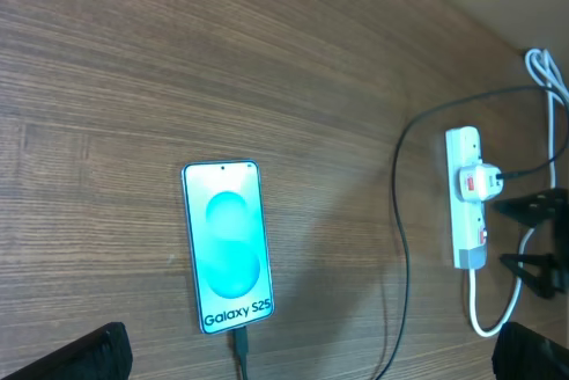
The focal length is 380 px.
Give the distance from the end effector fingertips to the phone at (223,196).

25.1 centimetres.

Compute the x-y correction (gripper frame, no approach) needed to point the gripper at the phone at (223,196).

Left: 8.0 centimetres; down: 6.2 centimetres.

